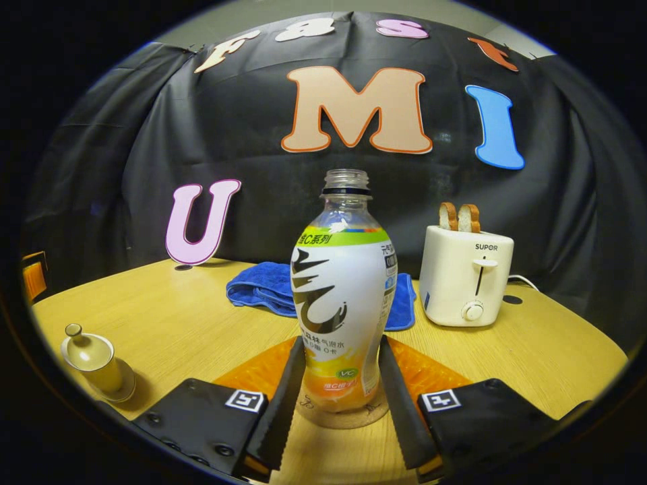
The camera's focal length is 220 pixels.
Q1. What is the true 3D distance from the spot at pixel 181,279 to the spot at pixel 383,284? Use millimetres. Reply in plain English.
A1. The Euclidean distance from the spot at pixel 181,279 to the spot at pixel 383,284 measures 579 mm.

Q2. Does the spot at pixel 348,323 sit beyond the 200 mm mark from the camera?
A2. No

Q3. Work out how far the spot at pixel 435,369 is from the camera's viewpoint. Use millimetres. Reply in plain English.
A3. The camera is separated from the spot at pixel 435,369 by 88 mm.

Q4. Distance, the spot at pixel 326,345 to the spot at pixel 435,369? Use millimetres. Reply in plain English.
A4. A straight line from the spot at pixel 326,345 to the spot at pixel 435,369 would be 65 mm long.

